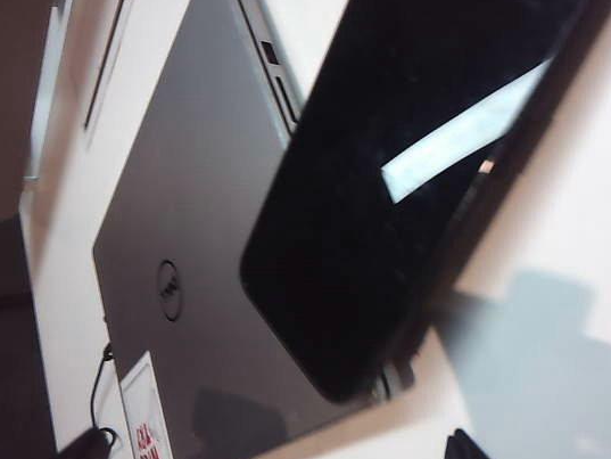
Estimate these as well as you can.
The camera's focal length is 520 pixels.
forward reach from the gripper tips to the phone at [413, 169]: 9 centimeters
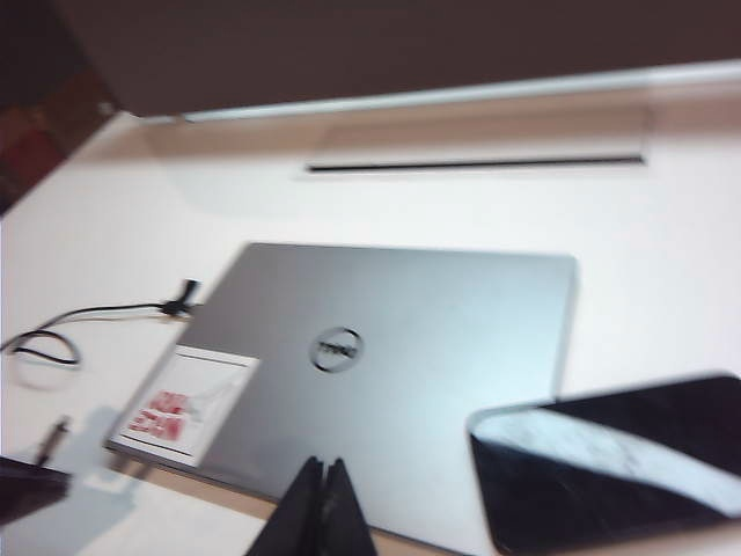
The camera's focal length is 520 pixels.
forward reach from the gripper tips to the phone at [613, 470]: 13 centimeters
